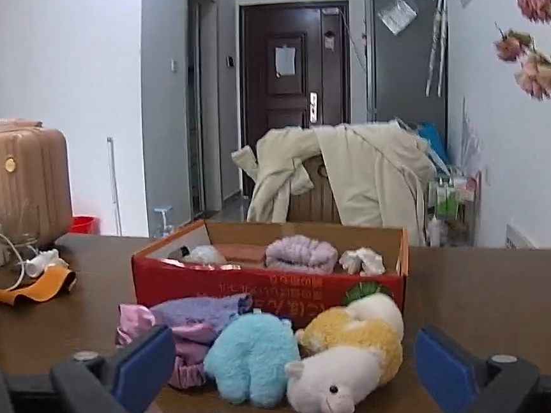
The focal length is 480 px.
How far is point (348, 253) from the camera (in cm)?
69.7
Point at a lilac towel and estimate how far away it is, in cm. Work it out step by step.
Location: (303, 255)
Endpoints: (267, 250), (338, 257)
Apparent span = √((338 - 267)² + (257 - 250)²) = 71 px
Actual span ≈ 10.4 cm
Distance = focal length × actual span / apparent span = 480 × 10.4 / 71 = 70.3 cm
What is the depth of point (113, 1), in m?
2.758
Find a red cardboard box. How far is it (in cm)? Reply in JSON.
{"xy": [293, 295], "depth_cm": 51.7}
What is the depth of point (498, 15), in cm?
162.3
